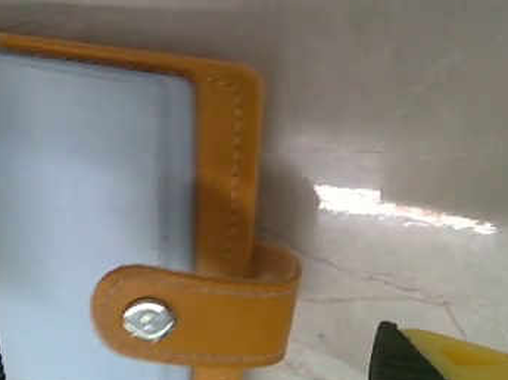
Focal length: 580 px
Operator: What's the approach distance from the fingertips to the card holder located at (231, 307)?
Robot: 1.6 centimetres.
